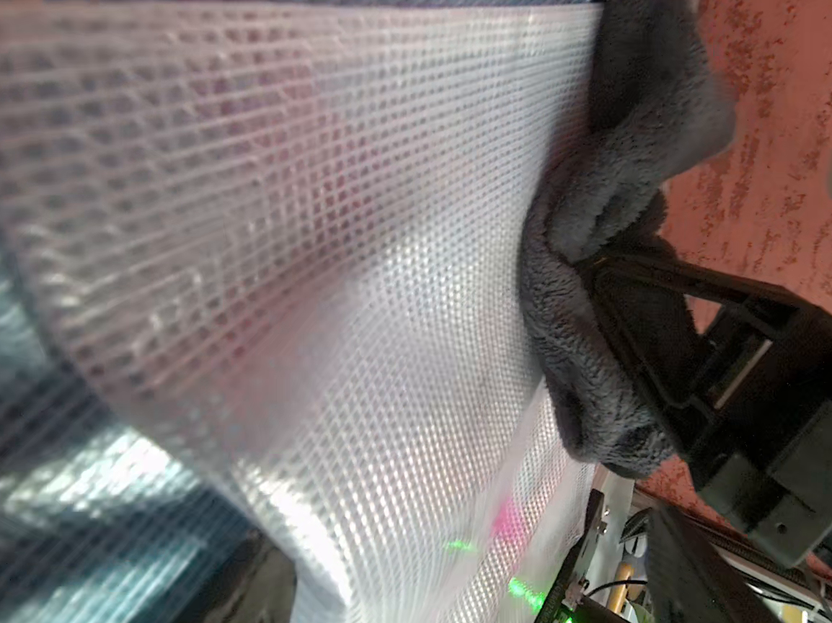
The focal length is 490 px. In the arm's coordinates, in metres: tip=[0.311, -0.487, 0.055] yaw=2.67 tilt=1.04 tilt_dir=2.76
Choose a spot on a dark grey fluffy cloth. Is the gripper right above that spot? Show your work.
Dark grey fluffy cloth: at (661, 109)
Spot straight below the gripper: (348, 460)
Offset right in the image ~ 0.116 m
Offset up in the image ~ 0.063 m
Image right, in the arm's axes = (cos(yaw), sin(yaw)) = (cos(2.67), sin(2.67)) = (-0.891, 0.454)
Image up, in the arm's axes = (-sin(yaw), cos(yaw)) = (-0.454, -0.891)
Move = offset right * image right + offset up * image up = 0.116 * (-0.891, 0.454) + 0.063 * (-0.454, -0.891) = (-0.132, -0.003) m
Target = tip + move = (0.311, -0.487) + (-0.132, -0.003) = (0.179, -0.490) m
Length of the move = sqrt((-0.132)**2 + (-0.003)**2) = 0.132 m
Lined up (within 0.02 m)? 0.132 >= 0.02, so no
